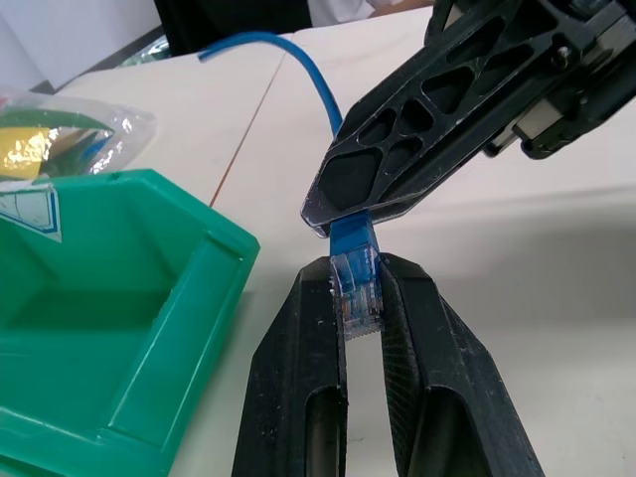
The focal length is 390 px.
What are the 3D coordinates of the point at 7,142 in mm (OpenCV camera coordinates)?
(-269, -85, 335)

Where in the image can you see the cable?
[312,71]

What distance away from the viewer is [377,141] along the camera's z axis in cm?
9.9

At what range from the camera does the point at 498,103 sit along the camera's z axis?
0.090m

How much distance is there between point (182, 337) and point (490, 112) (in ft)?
0.448

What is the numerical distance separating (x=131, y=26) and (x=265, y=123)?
0.703 m

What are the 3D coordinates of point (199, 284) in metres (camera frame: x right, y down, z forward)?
(-0.053, 0.020, 0.173)

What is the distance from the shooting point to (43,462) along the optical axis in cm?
11.8

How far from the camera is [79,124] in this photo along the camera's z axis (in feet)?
1.215

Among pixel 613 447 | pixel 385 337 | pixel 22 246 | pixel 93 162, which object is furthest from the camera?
pixel 93 162

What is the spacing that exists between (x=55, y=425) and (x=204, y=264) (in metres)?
0.079

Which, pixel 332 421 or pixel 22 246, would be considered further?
pixel 22 246

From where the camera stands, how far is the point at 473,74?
8.9 cm

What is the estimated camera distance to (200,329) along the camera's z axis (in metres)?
0.165

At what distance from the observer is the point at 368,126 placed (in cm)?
10.1

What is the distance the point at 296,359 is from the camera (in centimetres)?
6.3

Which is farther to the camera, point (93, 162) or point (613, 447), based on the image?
point (93, 162)

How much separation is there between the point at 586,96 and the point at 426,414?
0.277 ft
